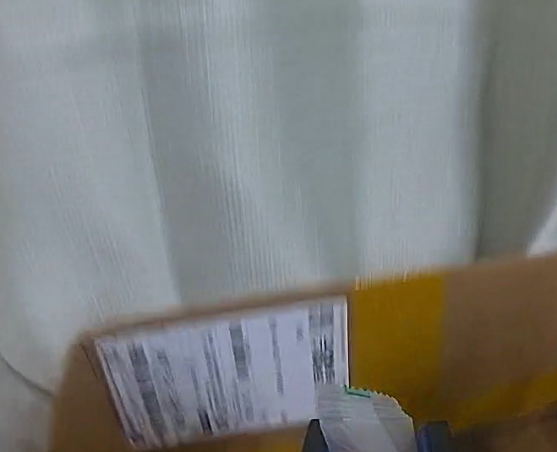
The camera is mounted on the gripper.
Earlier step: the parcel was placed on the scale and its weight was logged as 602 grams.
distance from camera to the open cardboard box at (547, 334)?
Roughly 28.5 centimetres

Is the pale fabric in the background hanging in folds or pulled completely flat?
Hanging in folds

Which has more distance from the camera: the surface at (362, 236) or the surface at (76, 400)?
The surface at (362, 236)

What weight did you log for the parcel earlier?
602 grams

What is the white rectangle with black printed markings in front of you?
A shipping label

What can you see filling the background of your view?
A pale, whitish-green curtain-like fabric fills the background.

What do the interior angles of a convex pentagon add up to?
The interior angles of a convex pentagon add up to 540 degrees.

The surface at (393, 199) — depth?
Roughly 26.0 centimetres

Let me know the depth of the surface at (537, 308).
Roughly 27.5 centimetres

